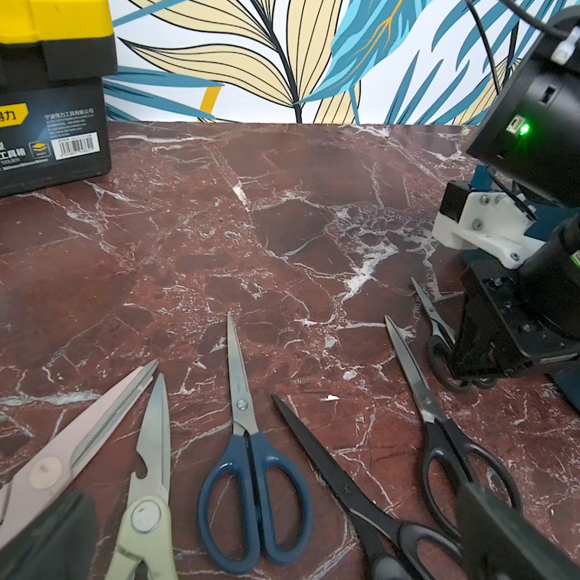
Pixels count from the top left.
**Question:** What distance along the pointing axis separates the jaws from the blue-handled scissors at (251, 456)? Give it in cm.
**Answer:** 10.7 centimetres forward.

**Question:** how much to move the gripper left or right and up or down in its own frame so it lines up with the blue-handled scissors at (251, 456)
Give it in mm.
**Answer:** To center the blue-handled scissors at (251, 456) on the tool axis, the gripper moves 15 millimetres to the left and 111 millimetres down.

